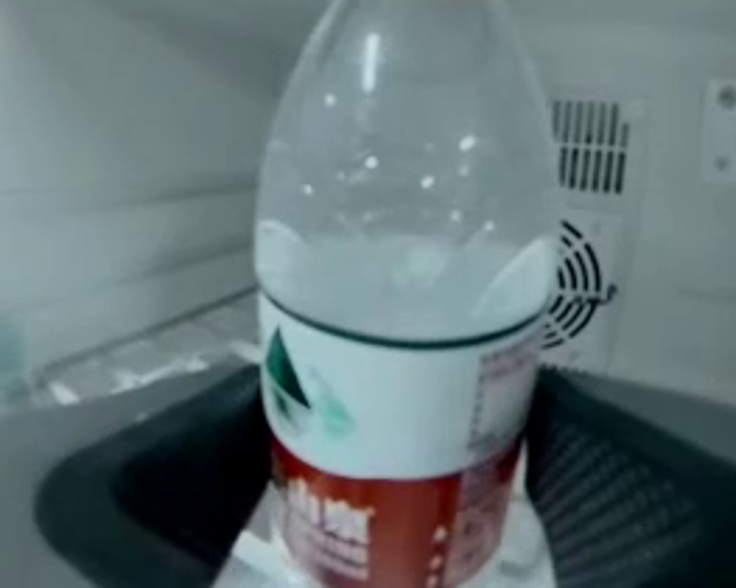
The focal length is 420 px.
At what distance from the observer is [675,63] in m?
0.145

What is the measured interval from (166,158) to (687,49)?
26.1cm

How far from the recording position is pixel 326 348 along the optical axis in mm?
70

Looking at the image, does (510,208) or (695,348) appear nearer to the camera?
(510,208)

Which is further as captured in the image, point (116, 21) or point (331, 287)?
point (116, 21)

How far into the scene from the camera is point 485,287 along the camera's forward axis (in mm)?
65

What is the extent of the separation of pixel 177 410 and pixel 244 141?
20.3cm

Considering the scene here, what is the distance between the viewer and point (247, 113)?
23.3 cm

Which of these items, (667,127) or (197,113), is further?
(197,113)

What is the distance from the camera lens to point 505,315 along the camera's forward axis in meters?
0.068

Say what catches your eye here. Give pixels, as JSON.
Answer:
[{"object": "clear water bottle", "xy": [404, 287]}]

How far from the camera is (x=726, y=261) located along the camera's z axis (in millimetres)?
164

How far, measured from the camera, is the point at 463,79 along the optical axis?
60 millimetres

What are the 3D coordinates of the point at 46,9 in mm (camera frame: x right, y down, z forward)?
(-133, -103, 122)

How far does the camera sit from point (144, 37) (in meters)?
0.162

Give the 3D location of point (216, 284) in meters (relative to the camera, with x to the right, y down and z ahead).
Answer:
(-0.091, -0.004, 0.255)

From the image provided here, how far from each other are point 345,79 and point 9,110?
0.155 metres
